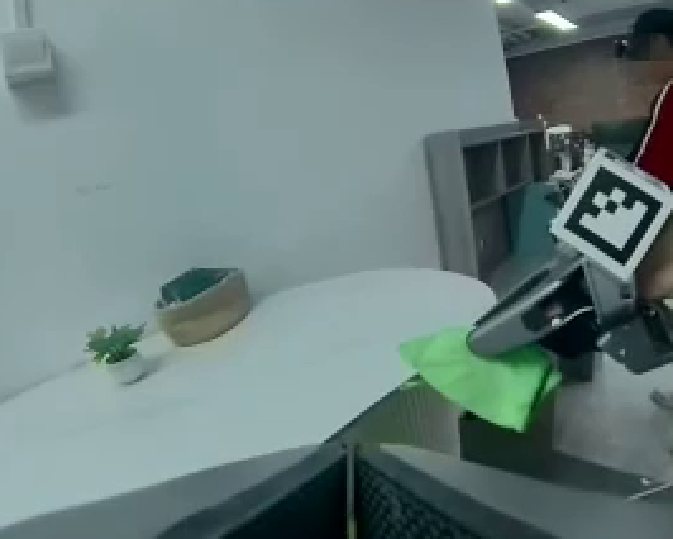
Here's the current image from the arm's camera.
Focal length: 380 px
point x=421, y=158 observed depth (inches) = 50.5
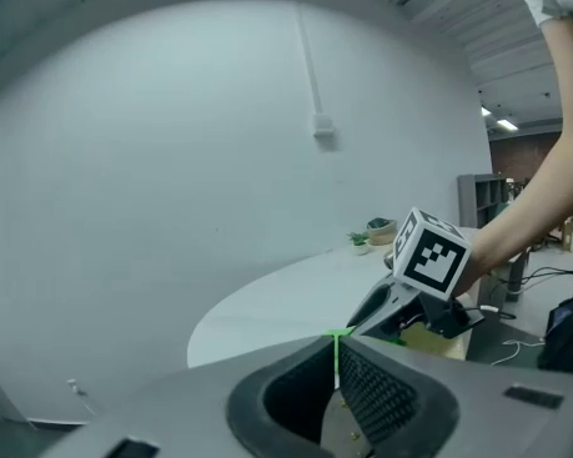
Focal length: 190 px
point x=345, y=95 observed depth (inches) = 31.8
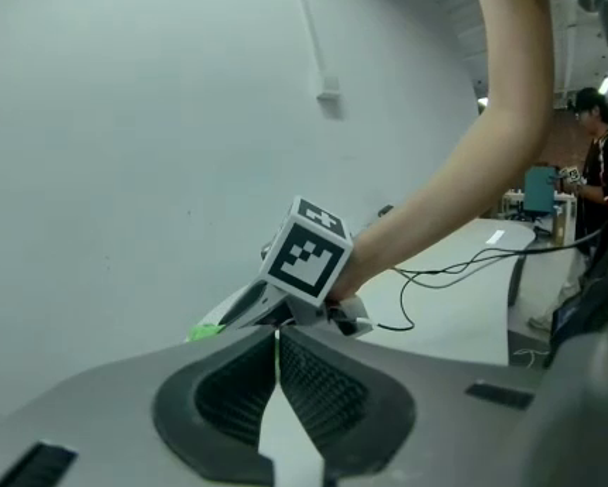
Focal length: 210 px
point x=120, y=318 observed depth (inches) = 18.3
